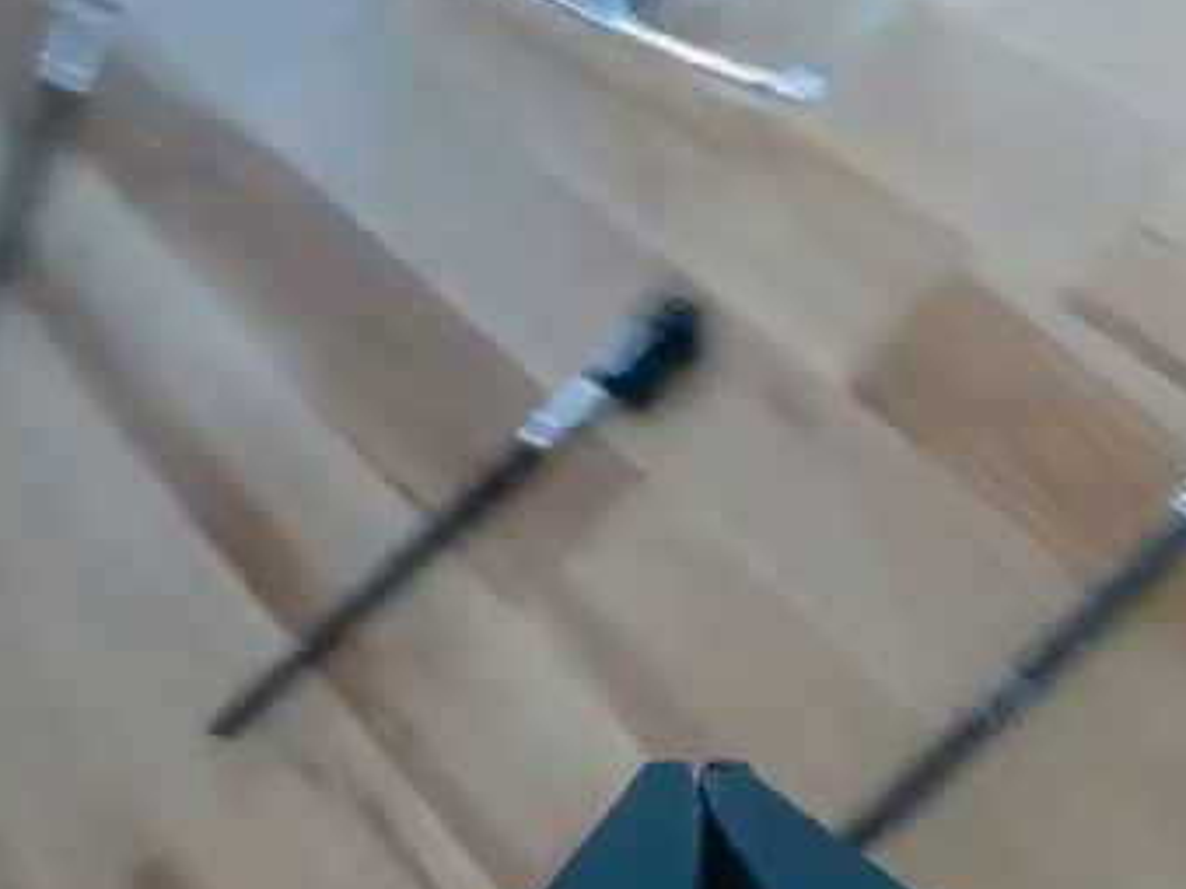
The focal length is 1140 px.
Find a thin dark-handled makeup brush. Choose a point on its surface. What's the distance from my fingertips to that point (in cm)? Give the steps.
Where the fingertips would meet: at (709, 807), depth ≈ 10.9 cm
Thin dark-handled makeup brush: at (662, 348), depth ≈ 26.7 cm
Ahead = object depth − fingertip depth = 26.7 − 10.9 = 15.8 cm
Right of the fingertips ≈ 0.4 cm
Down from the fingertips ≈ -8.1 cm
Straight-line distance = √(ahead² + right² + down²) = √(15.8² + 0.4² + (-8.1)²) = 17.8 cm
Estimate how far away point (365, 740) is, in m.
0.264
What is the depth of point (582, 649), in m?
0.255
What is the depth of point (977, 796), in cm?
22.1
